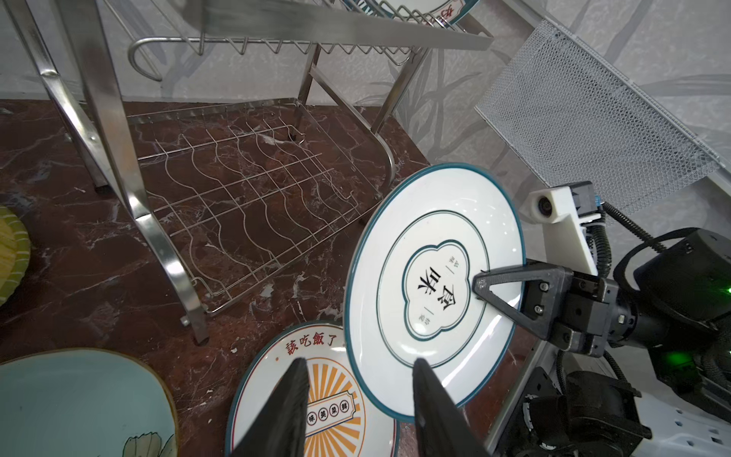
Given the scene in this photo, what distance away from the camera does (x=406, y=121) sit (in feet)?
2.769

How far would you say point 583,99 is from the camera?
51.0 cm

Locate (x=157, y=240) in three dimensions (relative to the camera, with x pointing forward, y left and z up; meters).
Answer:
(0.194, 0.157, -0.009)

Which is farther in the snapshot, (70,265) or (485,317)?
(70,265)

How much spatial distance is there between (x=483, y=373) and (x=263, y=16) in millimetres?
291

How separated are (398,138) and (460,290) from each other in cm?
59.1

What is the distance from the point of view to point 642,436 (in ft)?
0.998

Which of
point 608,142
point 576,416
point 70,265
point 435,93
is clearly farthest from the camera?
point 435,93

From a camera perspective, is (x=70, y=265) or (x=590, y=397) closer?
(x=70, y=265)

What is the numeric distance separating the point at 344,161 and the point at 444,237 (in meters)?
0.408

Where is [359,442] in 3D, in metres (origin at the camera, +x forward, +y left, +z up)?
(0.309, 0.006, -0.242)

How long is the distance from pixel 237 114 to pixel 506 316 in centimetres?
55.3

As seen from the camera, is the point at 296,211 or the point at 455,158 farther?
the point at 455,158

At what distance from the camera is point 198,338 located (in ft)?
0.892

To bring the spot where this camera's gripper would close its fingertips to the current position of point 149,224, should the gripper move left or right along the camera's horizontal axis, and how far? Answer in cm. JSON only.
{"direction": "left", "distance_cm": 16.3}

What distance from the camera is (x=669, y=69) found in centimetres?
44.1

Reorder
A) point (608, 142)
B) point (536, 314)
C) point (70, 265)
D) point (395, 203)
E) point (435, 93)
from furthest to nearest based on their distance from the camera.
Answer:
1. point (435, 93)
2. point (608, 142)
3. point (70, 265)
4. point (536, 314)
5. point (395, 203)

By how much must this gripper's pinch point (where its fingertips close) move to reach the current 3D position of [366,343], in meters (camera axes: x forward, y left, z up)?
(0.091, -0.002, -0.027)

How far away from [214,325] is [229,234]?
0.406 feet

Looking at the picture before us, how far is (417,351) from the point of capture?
0.217m

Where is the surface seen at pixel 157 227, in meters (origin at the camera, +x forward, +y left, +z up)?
(0.197, 0.160, 0.000)

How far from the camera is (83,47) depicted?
110 millimetres

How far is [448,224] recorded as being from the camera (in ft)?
0.718

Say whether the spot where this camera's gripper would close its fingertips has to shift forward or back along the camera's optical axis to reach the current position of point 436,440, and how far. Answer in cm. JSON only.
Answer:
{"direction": "back", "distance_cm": 2.9}

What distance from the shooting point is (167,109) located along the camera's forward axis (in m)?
0.442

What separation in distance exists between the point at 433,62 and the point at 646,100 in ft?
1.557

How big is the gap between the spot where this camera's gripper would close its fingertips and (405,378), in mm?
134
